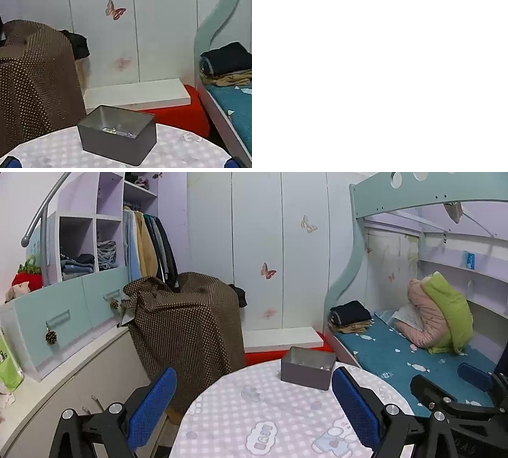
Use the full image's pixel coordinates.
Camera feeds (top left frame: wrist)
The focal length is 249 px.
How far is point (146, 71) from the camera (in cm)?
164.5
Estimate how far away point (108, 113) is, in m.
0.58
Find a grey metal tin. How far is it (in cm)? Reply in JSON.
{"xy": [118, 135], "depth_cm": 46.0}
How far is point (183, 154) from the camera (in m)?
0.48
